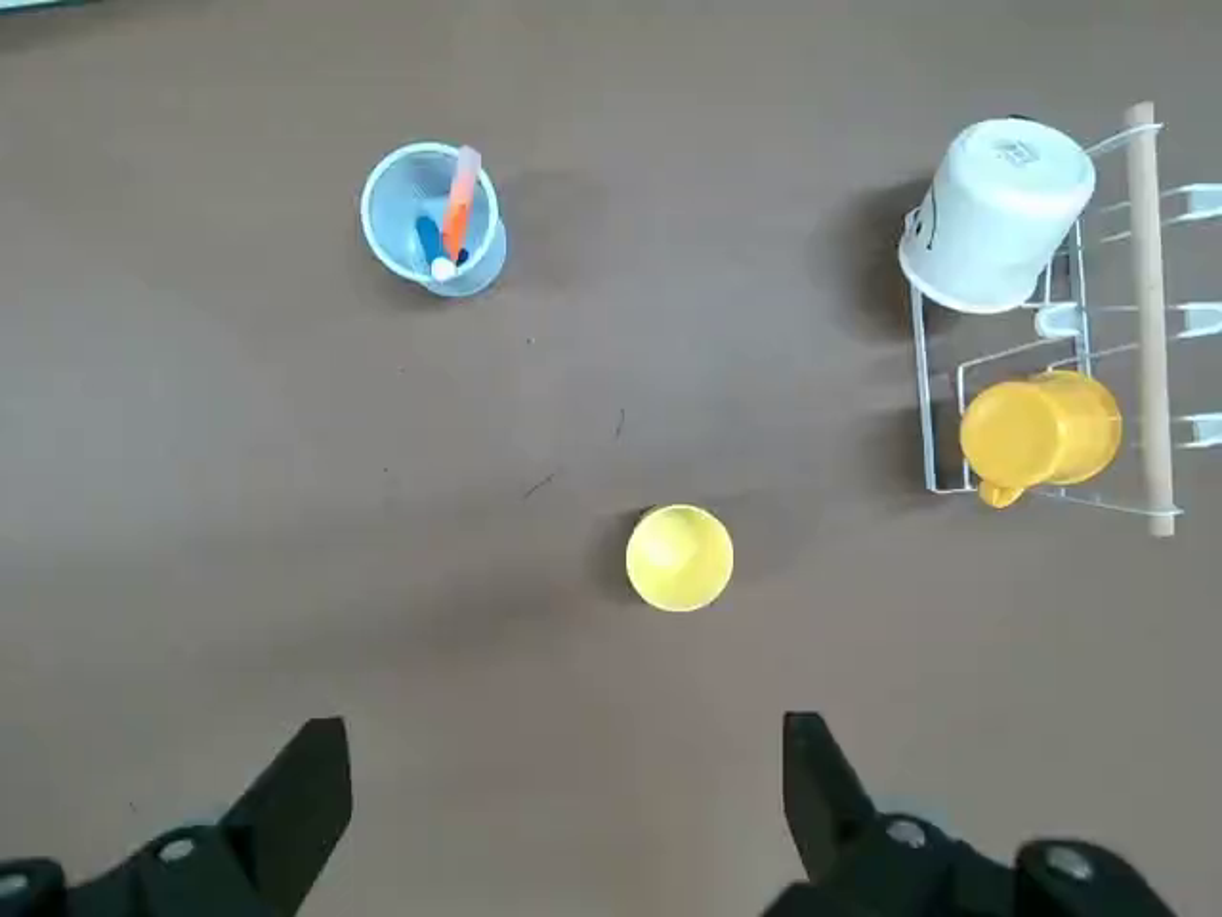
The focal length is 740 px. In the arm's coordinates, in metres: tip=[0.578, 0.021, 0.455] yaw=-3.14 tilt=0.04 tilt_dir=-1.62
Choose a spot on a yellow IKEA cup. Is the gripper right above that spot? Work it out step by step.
Yellow IKEA cup: pixel (1045, 428)
Where the gripper would land: (603, 489)
Offset right in the image: about 0.264 m
Offset up in the image: about 0.053 m
Image right, in the arm's axes = (cos(yaw), sin(yaw)) = (cos(-3.14), sin(-3.14)) = (-1.000, -0.002)
Image up, in the arm's axes = (-sin(yaw), cos(yaw)) = (0.002, -1.000)
Move = offset right * image right + offset up * image up = 0.264 * (-1.000, -0.002) + 0.053 * (0.002, -1.000) = (-0.264, -0.054) m
New position = tip + move = (0.578, 0.021) + (-0.264, -0.054) = (0.314, -0.033) m
Length of the move = sqrt((-0.264)^2 + (-0.054)^2) = 0.269 m
Lined up (within 0.02 m)? 0.269 >= 0.02, so no
